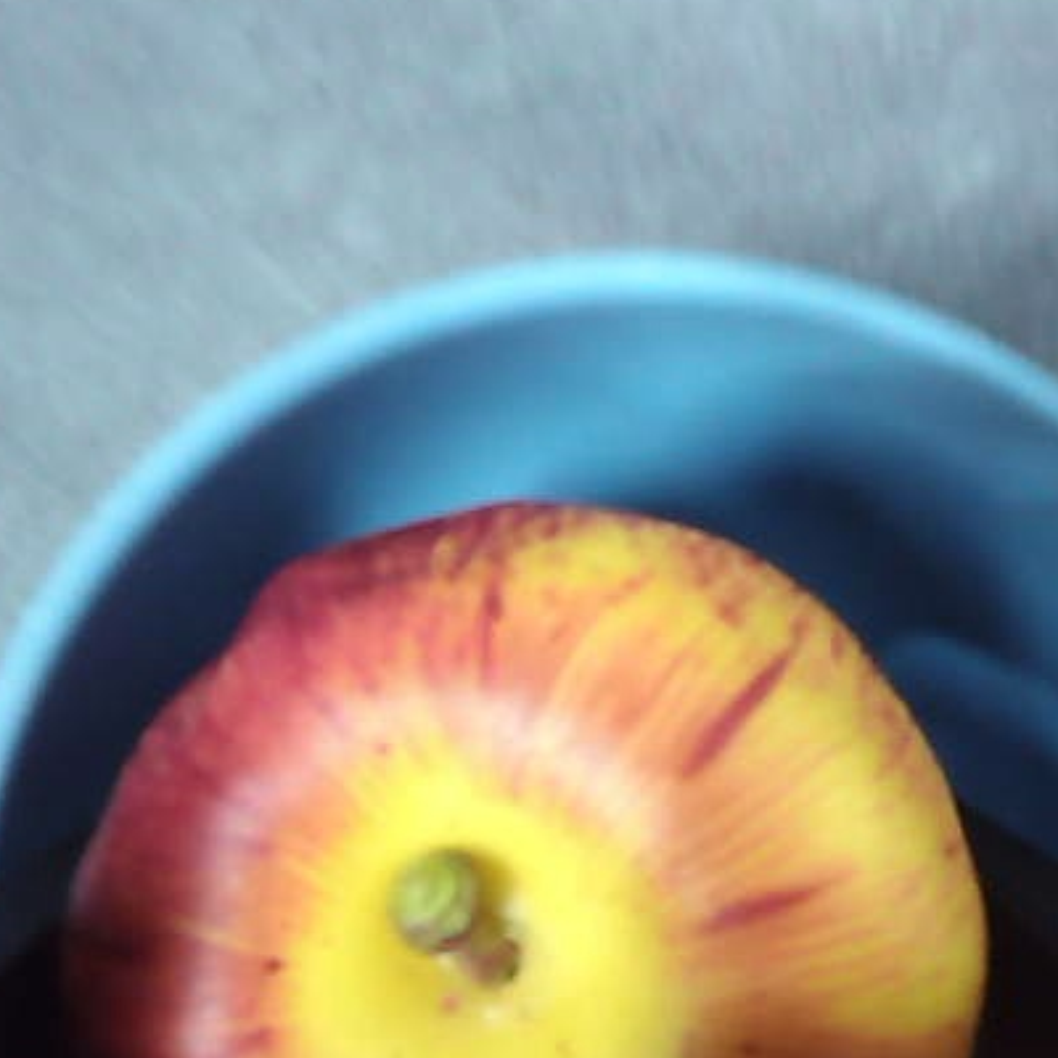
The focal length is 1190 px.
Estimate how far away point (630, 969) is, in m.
0.074
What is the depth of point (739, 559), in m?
0.085
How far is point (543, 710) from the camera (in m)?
0.077
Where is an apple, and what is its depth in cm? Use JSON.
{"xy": [540, 847], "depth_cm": 7.6}
